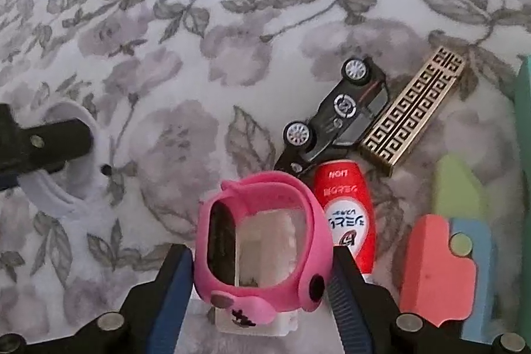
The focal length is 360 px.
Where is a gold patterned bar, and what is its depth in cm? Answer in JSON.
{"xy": [406, 117], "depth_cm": 16.5}
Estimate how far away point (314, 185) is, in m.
0.164
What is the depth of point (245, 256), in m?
0.125
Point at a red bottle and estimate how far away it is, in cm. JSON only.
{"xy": [341, 188], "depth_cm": 15.5}
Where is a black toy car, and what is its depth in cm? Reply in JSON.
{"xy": [331, 132], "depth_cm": 16.0}
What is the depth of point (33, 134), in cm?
12.3
